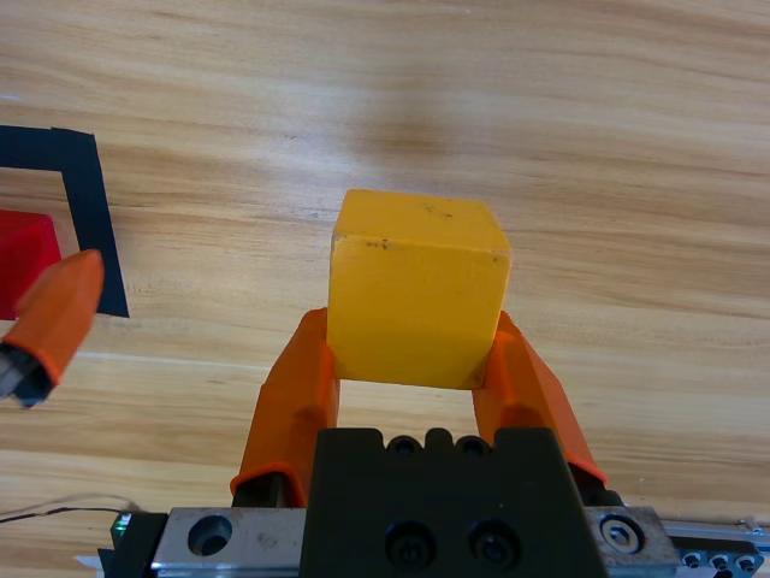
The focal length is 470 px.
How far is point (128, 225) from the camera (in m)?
0.24
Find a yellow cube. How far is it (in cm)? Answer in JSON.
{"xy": [421, 264], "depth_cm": 11.2}
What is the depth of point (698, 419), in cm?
30.8
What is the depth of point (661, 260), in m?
0.25
